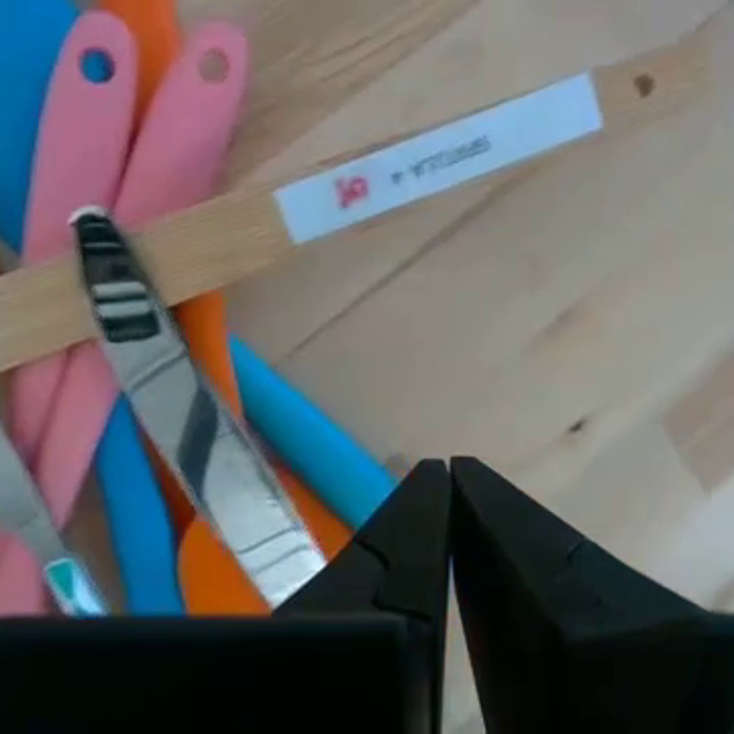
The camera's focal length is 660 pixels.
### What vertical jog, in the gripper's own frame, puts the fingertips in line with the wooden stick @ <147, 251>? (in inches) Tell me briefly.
Shift 1.3 inches up to line up.

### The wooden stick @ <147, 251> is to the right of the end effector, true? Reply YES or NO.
NO

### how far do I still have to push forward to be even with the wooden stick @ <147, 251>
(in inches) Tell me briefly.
1.7 inches more.

